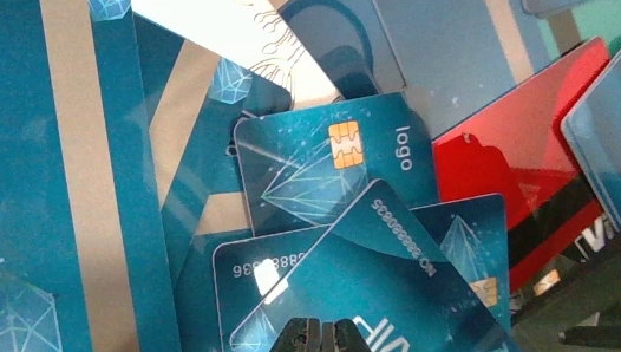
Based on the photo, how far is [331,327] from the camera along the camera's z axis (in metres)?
0.089

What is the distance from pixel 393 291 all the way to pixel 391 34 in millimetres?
67

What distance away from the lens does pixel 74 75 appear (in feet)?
0.336

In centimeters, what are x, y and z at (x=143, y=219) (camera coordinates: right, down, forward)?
(-3.5, 0.9, 10.8)

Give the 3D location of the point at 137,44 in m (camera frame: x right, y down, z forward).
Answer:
(-0.037, -0.028, 0.108)

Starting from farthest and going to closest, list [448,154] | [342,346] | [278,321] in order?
[448,154], [278,321], [342,346]

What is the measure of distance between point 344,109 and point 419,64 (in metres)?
0.028

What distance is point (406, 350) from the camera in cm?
13.5

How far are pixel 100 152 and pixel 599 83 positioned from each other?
15.5 cm

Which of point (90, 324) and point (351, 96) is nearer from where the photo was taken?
point (90, 324)

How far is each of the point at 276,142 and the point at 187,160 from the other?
2.2 centimetres

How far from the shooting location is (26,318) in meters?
0.098

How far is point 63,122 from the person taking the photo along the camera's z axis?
10.1cm

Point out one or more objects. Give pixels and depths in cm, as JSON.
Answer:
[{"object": "blue VIP card", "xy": [413, 311], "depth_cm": 13.5}]

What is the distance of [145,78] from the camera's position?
0.357ft

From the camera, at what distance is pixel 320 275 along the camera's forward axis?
0.124 metres

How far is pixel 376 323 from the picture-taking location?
0.131 m

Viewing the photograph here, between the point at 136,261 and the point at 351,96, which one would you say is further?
the point at 351,96
